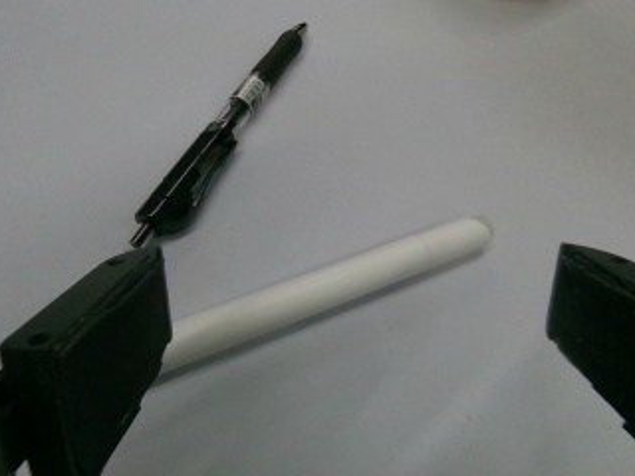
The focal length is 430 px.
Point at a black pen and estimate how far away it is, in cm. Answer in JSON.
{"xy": [165, 213], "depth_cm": 14.4}
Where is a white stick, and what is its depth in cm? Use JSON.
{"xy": [276, 306], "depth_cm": 13.0}
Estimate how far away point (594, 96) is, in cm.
22.2
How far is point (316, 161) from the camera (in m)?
0.176
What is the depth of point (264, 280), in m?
0.144
